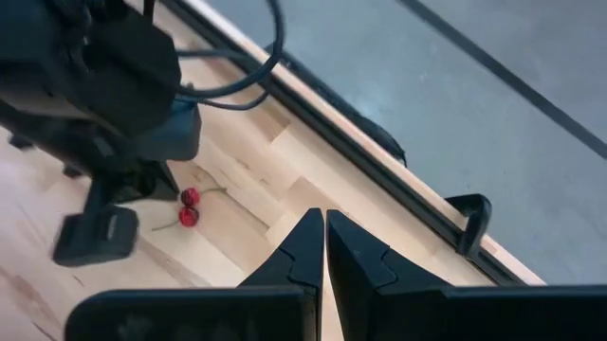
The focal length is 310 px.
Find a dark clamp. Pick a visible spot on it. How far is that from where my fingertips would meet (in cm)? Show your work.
Where the fingertips would meet: at (332, 220), depth ≈ 10.9 cm
Dark clamp: at (471, 220), depth ≈ 36.8 cm
Ahead = object depth - fingertip depth = 36.8 - 10.9 = 25.9 cm
Right of the fingertips ≈ 19.3 cm
Down from the fingertips ≈ 4.4 cm
Distance = sqrt(ahead^2 + right^2 + down^2) = sqrt(25.9^2 + 19.3^2 + 4.4^2) = 32.6 cm
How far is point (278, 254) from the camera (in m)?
0.071
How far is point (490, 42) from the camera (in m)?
1.516
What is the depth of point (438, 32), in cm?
148.4
